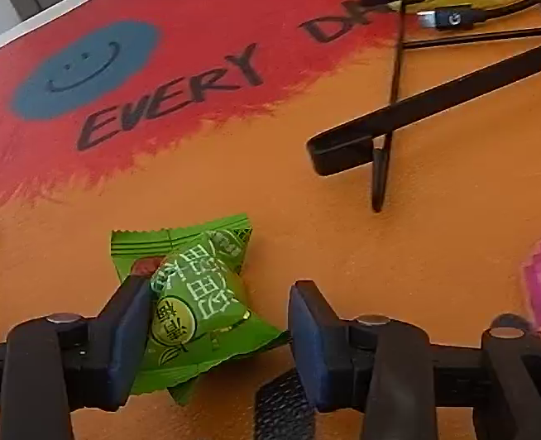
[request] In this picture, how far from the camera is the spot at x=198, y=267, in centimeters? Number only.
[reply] 14.6
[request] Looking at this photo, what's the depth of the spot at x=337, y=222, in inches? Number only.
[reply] 7.8
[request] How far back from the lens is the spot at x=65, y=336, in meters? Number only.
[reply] 0.098
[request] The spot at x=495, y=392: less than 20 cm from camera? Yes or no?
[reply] yes
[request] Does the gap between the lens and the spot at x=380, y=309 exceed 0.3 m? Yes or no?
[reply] no
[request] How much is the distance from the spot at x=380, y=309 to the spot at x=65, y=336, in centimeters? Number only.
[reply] 9.7
